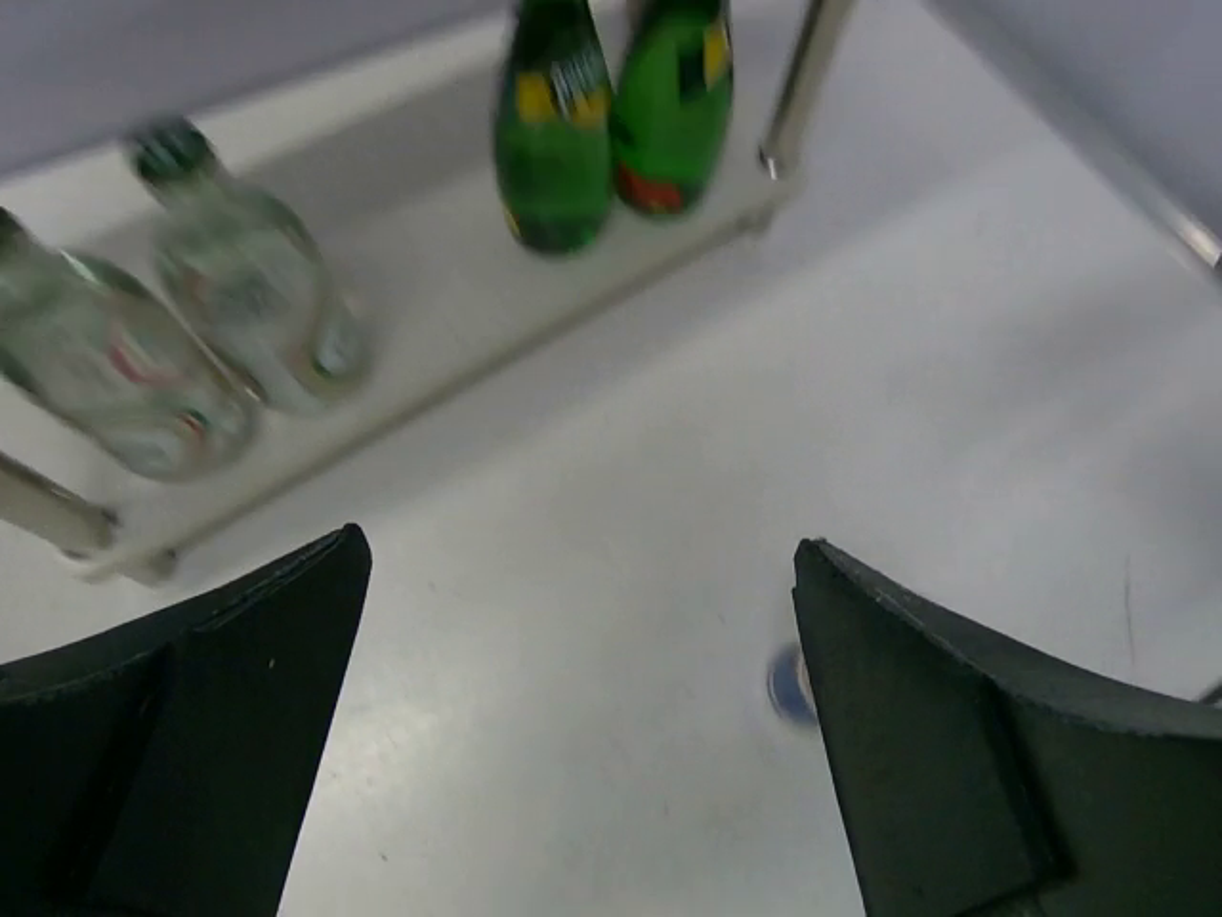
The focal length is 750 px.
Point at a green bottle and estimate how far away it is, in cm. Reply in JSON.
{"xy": [548, 132], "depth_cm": 36.3}
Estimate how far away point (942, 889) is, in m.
0.08
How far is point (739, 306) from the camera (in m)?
0.53
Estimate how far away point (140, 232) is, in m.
0.44
